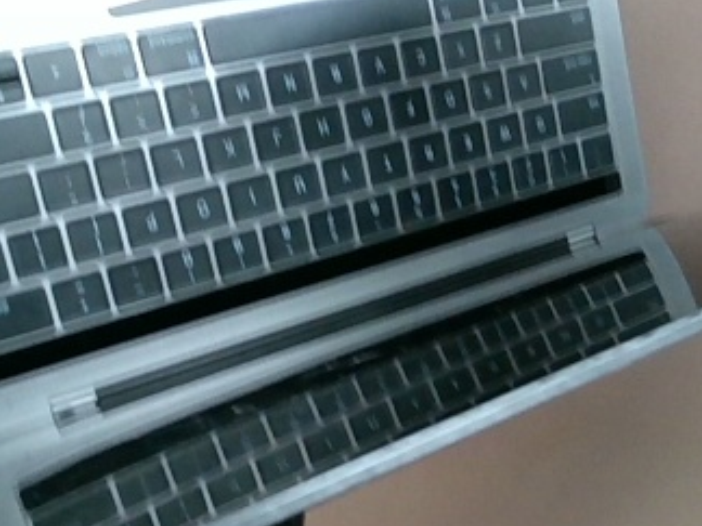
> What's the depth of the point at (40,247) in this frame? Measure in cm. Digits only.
27.4
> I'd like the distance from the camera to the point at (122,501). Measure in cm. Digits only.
26.0
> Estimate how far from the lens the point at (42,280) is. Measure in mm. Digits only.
275
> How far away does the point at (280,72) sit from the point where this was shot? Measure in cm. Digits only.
30.5
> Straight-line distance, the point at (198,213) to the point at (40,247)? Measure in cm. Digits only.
5.5
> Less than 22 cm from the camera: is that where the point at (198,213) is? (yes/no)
No.
